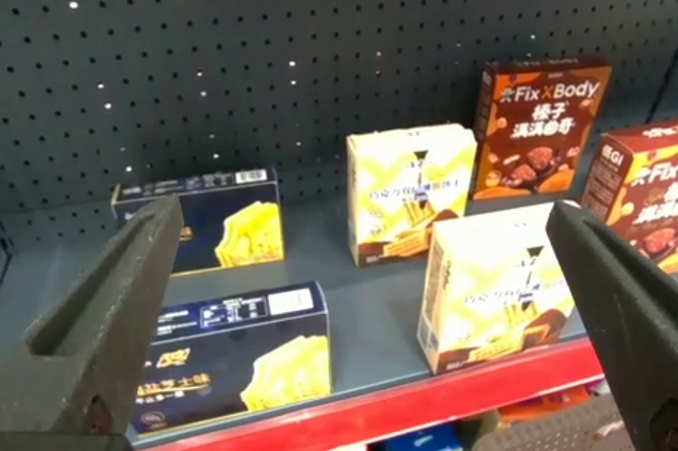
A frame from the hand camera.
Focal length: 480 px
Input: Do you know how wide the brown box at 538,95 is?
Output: 0.148 metres
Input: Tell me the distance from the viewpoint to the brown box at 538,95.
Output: 0.559 metres
